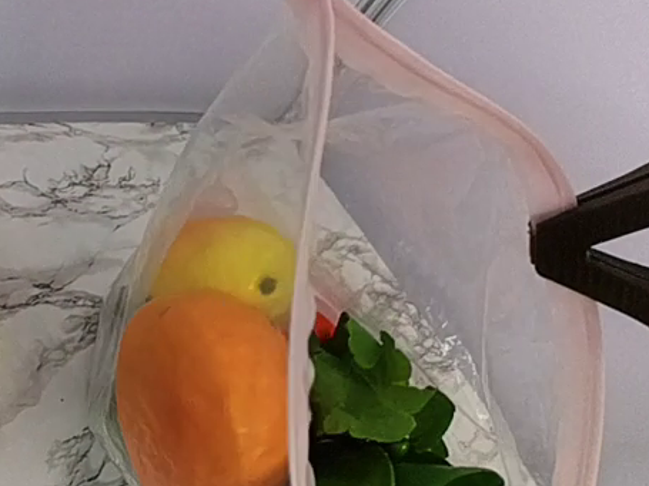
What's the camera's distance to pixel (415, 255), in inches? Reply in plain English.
The estimated depth of pixel (415, 255) from the camera is 25.3 in.
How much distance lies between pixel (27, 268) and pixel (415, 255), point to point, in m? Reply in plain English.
Between pixel (27, 268) and pixel (415, 255), the distance is 0.475 m.
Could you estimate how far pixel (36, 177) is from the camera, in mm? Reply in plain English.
Measured from the camera, pixel (36, 177) is 380 mm away.
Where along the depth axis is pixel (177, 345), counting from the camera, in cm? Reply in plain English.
From the lens, pixel (177, 345) is about 14.0 cm away.
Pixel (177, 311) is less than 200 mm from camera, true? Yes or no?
yes
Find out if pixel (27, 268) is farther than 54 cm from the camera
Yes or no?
no
